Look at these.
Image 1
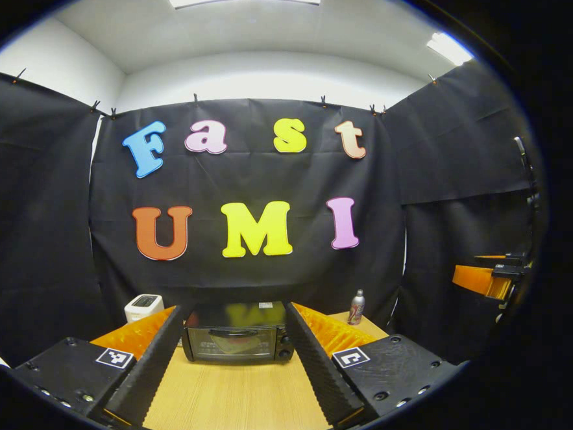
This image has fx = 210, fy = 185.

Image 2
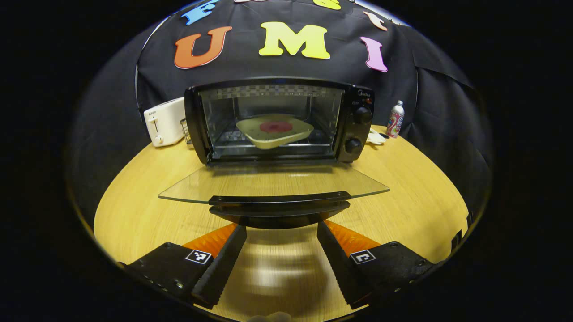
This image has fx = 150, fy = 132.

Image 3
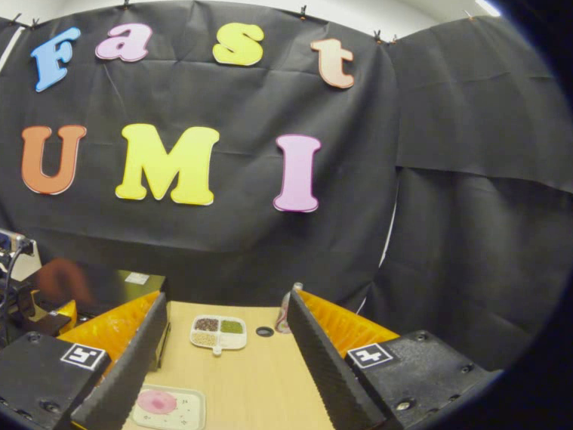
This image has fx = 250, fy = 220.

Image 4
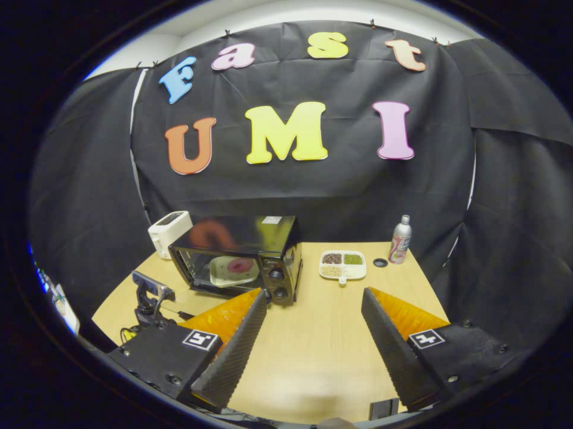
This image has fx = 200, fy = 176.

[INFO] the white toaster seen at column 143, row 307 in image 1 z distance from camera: 561 mm
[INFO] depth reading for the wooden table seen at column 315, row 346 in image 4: 327 mm
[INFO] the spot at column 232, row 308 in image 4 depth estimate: 113 mm
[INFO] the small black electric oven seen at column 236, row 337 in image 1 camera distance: 450 mm
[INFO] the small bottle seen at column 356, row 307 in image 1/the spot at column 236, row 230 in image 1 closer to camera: the small bottle seen at column 356, row 307 in image 1
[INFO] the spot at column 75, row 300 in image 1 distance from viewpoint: 472 mm
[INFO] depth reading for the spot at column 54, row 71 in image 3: 449 mm
